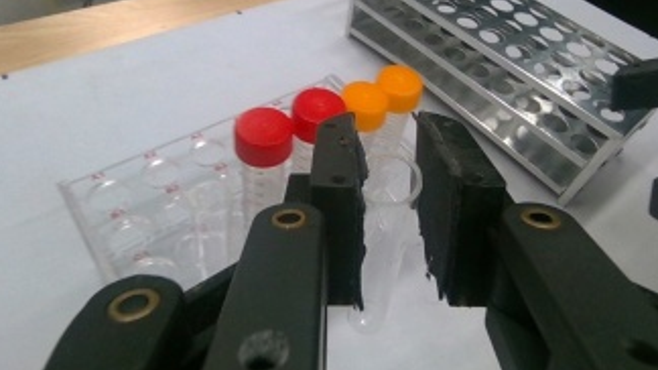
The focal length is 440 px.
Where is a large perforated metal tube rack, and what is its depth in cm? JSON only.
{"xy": [510, 62], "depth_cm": 30.1}
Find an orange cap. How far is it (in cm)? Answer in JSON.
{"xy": [366, 100], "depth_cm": 17.9}
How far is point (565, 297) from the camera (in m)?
0.055
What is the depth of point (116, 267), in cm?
17.1
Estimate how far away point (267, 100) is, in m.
0.351
